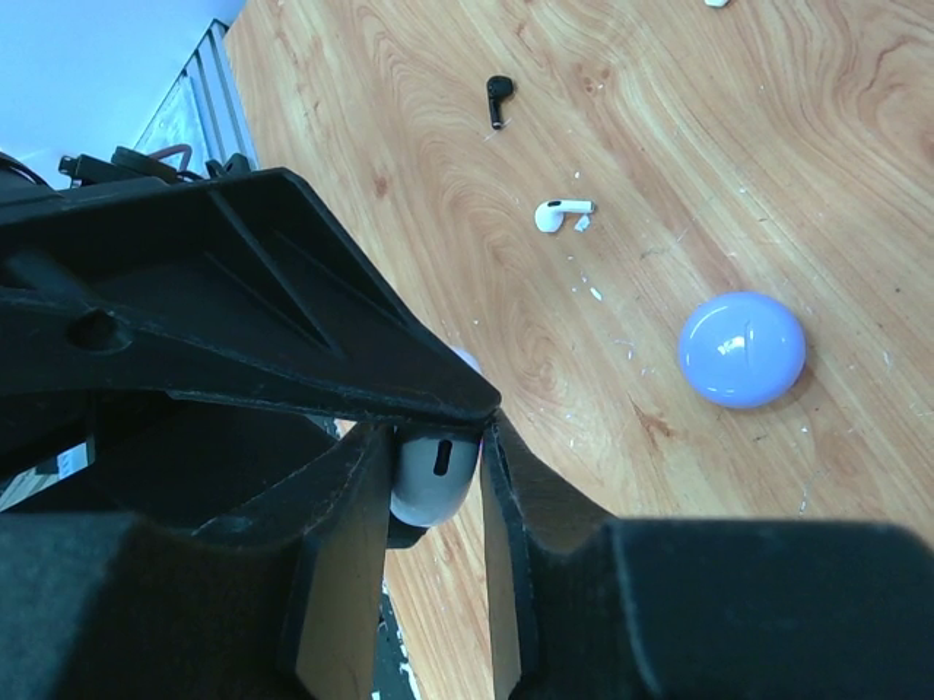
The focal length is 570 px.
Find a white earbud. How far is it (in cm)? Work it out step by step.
Pixel: (549, 215)
Edge pixels: (535, 224), (582, 200)
Apparent size = √((582 − 535)² + (224 − 200)²) = 53 px
True size ≈ 2.8 cm
Distance from the camera = focal length × true size ÷ apparent size = 570 × 2.8 ÷ 53 = 30.1 cm
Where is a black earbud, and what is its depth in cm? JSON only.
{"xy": [501, 88], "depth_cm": 35.2}
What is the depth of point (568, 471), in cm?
29.5
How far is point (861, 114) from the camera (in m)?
0.235
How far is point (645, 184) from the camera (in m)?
0.291
